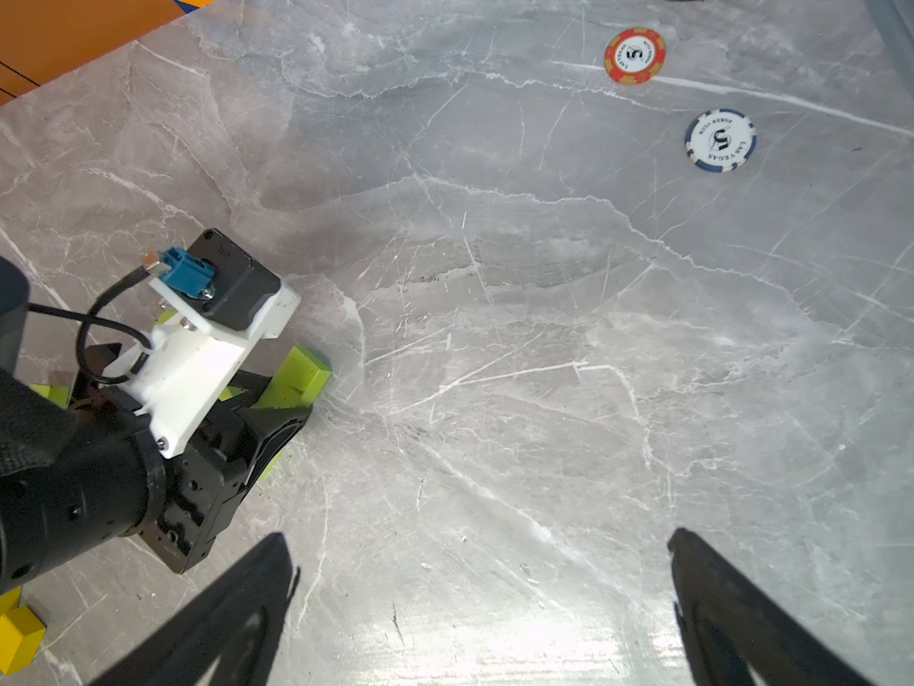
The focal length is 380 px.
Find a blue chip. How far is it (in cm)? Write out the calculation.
Position in the image: (721, 142)
Endpoints: (711, 170), (729, 109)
Size in the image = √((729 - 711)² + (170 - 109)²) = 64 px
Real size ≈ 4.0 cm
Depth = focal length × real size / size in the image = 380 × 4.0 / 64 = 23.8 cm
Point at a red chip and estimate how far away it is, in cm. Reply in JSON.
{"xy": [636, 57], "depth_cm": 27.2}
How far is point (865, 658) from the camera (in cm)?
19.3
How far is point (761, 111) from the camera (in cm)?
24.6
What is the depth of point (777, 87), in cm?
24.6
